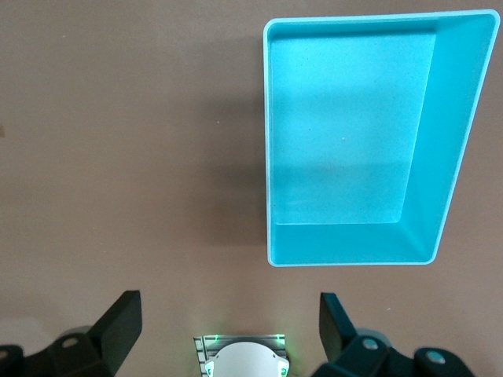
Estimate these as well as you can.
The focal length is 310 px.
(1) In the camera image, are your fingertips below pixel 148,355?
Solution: no
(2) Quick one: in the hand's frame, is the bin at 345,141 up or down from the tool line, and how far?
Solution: up 9.8 cm
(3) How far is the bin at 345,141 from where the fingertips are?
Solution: 36.2 cm
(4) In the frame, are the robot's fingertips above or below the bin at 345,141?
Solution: below
